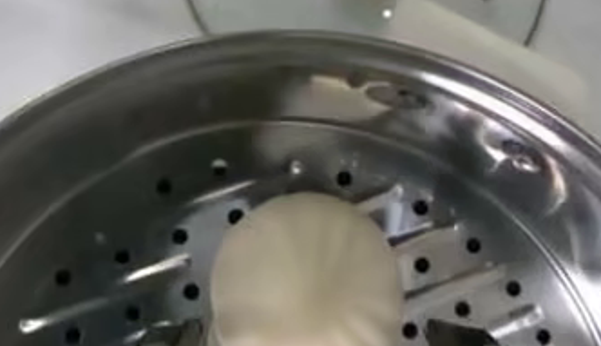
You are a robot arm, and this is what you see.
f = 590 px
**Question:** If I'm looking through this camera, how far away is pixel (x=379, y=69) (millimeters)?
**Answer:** Approximately 210mm.

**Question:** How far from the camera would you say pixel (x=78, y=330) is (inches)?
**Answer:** Somewhere near 9.4in.

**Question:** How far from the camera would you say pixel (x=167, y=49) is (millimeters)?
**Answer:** Around 190mm.

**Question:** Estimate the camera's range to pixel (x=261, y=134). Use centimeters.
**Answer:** Roughly 25.8cm.

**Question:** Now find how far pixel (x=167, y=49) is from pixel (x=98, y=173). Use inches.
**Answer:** About 3.1in.

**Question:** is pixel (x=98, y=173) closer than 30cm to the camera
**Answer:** yes

